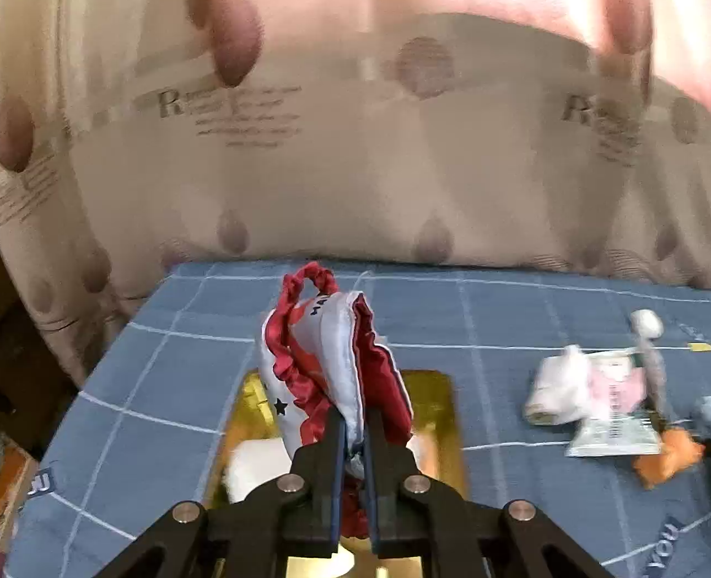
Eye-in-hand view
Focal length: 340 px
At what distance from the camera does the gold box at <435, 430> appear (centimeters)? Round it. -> 26 cm
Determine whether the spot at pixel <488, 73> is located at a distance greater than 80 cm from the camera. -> no
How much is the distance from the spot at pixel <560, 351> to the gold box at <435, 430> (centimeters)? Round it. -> 20 cm
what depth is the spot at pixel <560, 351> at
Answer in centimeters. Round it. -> 34 cm
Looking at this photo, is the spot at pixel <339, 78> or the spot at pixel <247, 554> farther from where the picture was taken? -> the spot at pixel <339, 78>
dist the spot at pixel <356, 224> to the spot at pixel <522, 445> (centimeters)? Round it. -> 33 cm
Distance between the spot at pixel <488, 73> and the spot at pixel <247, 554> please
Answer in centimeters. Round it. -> 45 cm
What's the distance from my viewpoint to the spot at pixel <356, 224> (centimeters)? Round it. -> 44 cm
